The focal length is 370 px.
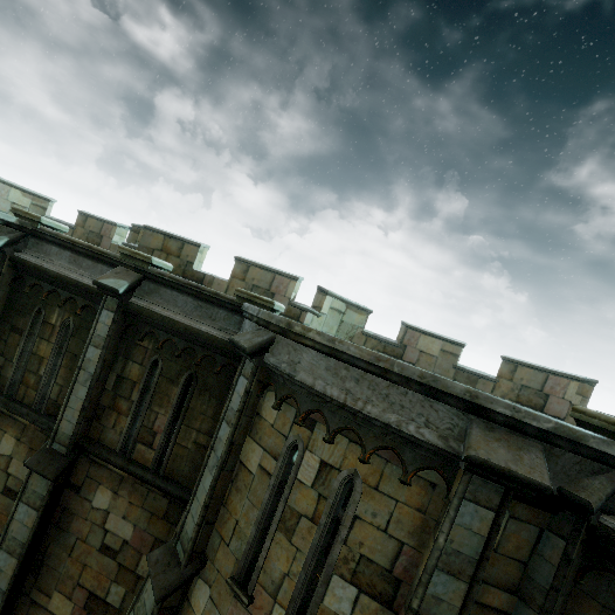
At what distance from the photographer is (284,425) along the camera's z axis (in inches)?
234

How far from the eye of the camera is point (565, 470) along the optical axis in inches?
171

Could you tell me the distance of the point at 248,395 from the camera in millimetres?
6412

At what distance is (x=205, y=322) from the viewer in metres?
8.53

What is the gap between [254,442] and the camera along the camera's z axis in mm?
6331

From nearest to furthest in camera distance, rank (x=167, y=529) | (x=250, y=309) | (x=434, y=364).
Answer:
1. (x=250, y=309)
2. (x=167, y=529)
3. (x=434, y=364)

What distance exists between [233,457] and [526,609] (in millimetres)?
4554

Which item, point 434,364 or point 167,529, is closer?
point 167,529

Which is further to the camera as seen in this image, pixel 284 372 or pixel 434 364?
pixel 434 364

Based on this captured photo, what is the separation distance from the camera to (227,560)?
5.94m

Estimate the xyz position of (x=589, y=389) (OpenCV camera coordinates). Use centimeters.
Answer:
(803, 240, 1083)

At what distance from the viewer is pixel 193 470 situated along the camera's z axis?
8.33m

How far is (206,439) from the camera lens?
329 inches

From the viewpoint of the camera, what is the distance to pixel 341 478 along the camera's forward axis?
16.8ft

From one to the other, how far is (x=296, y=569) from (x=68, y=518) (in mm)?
6664

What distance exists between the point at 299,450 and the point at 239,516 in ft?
5.75

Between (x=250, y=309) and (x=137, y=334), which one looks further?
(x=137, y=334)

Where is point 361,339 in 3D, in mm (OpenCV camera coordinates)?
(1949, 1218, 13554)

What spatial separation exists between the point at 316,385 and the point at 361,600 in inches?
114

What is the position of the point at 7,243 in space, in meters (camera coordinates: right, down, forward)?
(-7.53, -1.56, 9.23)

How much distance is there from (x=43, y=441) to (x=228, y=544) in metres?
6.14

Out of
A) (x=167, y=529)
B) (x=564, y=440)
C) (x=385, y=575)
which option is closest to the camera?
(x=564, y=440)

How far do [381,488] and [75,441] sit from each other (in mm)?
7482
